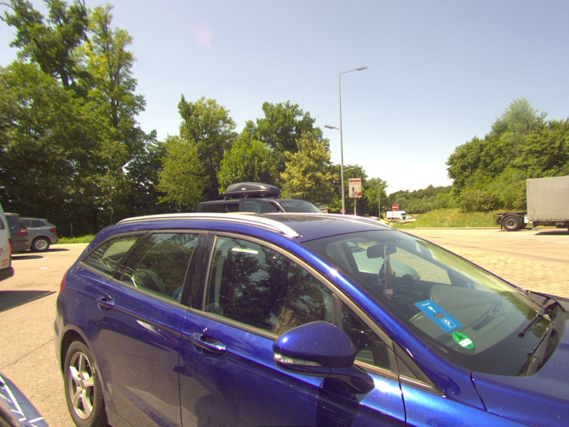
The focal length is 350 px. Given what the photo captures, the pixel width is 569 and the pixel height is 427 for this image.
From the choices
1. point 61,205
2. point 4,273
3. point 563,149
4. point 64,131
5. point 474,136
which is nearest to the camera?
point 4,273

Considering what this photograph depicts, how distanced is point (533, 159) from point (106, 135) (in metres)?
41.4

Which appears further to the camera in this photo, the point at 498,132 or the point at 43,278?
the point at 498,132

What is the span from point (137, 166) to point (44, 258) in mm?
28116

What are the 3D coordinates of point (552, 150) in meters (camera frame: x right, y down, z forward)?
(25.87, -5.88, 33.90)

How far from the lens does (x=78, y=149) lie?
25.6 metres

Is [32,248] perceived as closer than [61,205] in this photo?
Yes

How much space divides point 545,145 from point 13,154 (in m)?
45.8

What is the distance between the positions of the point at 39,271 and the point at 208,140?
39.8m

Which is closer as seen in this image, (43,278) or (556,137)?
(43,278)

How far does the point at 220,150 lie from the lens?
5022 cm

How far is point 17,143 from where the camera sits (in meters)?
22.3

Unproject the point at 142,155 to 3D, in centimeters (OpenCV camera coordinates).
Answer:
(-1565, -624, 3923)

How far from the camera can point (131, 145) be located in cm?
3960

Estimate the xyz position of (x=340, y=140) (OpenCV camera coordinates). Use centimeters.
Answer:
(431, -548, 2717)

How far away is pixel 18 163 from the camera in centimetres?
2389

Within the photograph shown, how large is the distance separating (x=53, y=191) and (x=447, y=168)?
46.0 m

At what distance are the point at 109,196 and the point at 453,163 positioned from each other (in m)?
42.8

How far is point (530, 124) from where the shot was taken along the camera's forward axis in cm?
4155

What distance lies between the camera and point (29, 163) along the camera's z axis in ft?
85.8

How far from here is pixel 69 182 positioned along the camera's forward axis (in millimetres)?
25229

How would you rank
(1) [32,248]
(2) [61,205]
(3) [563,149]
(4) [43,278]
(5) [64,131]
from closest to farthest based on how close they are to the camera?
(4) [43,278] < (1) [32,248] < (2) [61,205] < (5) [64,131] < (3) [563,149]

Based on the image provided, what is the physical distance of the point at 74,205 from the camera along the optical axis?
29.1m
